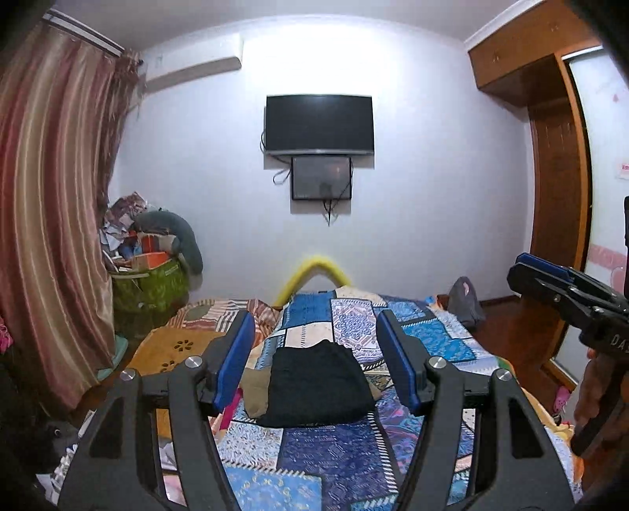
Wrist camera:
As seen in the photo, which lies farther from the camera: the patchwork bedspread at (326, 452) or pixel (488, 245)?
pixel (488, 245)

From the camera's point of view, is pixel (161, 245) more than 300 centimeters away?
no

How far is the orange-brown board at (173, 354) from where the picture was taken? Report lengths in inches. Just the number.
27.3

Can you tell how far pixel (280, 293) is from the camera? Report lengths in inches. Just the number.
70.0

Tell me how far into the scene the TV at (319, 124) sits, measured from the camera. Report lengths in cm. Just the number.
143.4

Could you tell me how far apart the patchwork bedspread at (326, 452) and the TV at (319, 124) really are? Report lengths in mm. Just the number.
1650

